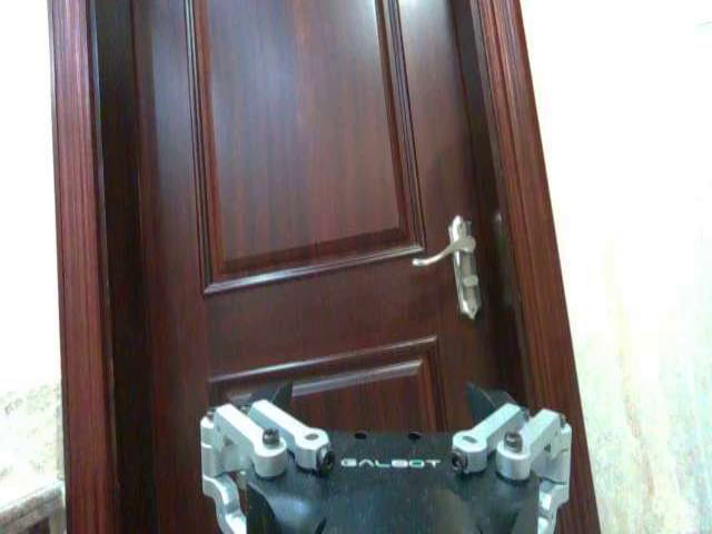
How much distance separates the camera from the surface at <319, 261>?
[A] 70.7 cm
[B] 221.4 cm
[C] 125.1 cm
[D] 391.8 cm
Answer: A
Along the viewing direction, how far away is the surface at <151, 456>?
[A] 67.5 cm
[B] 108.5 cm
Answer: A
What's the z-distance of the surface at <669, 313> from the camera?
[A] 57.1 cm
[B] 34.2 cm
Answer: A
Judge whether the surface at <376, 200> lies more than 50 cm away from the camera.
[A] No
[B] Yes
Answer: B
